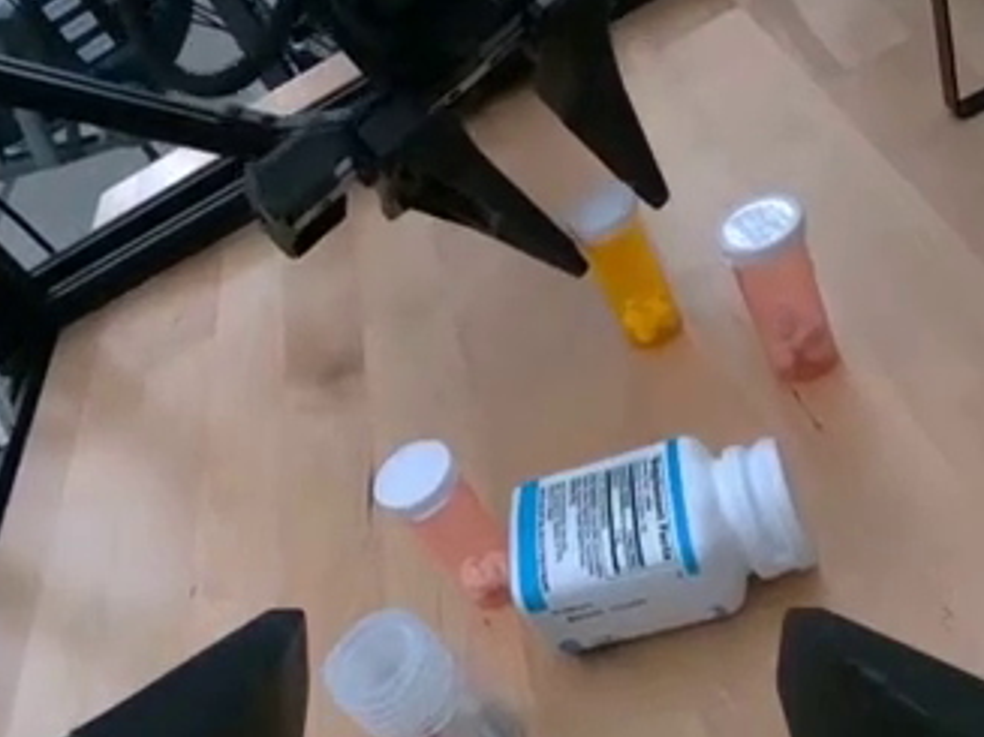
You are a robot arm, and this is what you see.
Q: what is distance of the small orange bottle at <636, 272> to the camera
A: I'd estimate 360 mm.
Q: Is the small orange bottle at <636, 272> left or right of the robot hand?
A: The small orange bottle at <636, 272>? right.
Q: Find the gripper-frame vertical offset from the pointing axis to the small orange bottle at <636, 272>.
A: 3 mm up relative to the gripper axis.
